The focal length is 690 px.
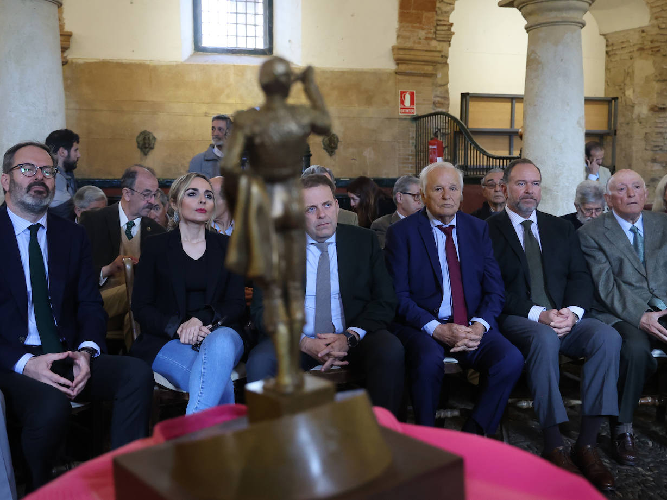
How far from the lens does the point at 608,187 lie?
4161mm

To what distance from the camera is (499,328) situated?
3855 millimetres

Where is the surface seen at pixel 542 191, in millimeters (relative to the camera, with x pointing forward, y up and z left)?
(7217, 614, -2204)

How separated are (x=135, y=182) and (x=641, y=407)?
361 centimetres

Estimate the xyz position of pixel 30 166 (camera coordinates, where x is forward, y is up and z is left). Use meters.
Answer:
(3.06, 0.37, 1.35)

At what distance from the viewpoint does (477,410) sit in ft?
11.2

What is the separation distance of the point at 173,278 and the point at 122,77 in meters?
8.17

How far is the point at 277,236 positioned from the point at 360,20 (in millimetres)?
11069

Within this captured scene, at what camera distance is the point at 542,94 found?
713 cm

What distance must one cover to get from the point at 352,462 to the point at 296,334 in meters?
0.25

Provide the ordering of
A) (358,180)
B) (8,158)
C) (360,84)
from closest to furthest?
(8,158)
(358,180)
(360,84)

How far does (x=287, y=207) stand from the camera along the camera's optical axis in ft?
4.13

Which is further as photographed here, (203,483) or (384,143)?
(384,143)

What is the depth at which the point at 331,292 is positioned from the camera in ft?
11.7

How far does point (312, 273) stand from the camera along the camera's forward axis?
139 inches

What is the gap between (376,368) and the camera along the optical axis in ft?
10.7

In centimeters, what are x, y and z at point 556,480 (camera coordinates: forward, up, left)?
(142, -48, -46)

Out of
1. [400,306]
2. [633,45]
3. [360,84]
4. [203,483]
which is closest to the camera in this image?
[203,483]

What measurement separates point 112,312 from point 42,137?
2832mm

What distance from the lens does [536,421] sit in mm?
4191

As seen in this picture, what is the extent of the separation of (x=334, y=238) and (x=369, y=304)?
39cm

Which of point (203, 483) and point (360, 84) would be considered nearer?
point (203, 483)

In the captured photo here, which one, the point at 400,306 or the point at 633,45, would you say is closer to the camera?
the point at 400,306
